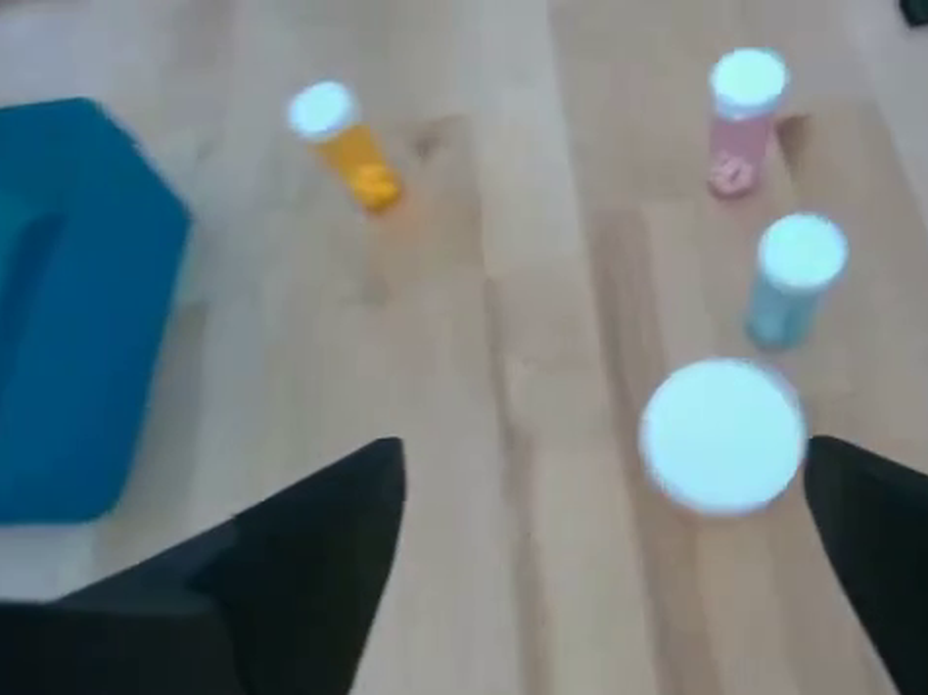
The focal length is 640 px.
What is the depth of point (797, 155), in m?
0.279
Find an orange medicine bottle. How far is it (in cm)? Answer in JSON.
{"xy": [325, 120], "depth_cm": 25.4}
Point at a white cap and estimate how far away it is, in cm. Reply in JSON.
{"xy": [723, 437], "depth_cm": 17.7}
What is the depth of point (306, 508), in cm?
7.8
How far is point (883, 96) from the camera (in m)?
0.282
